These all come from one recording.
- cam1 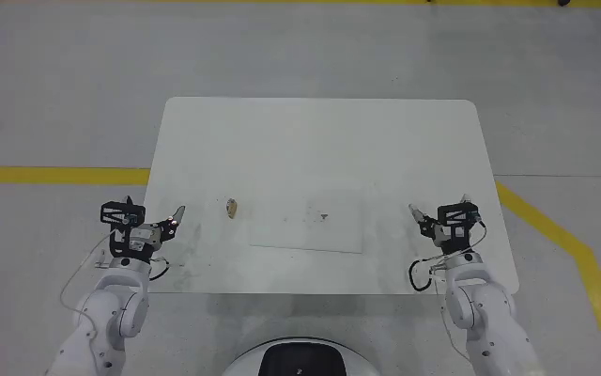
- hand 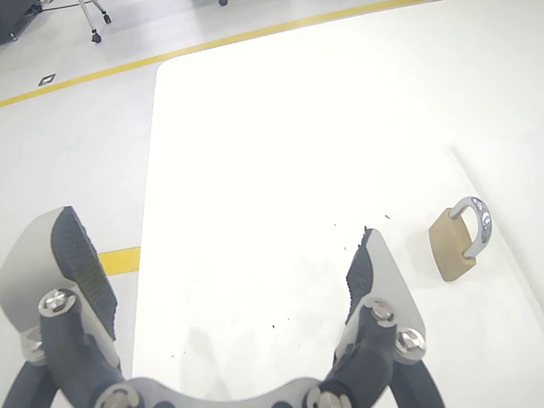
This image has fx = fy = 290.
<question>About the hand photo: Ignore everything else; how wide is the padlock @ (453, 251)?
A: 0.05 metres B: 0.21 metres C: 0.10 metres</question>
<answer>A</answer>
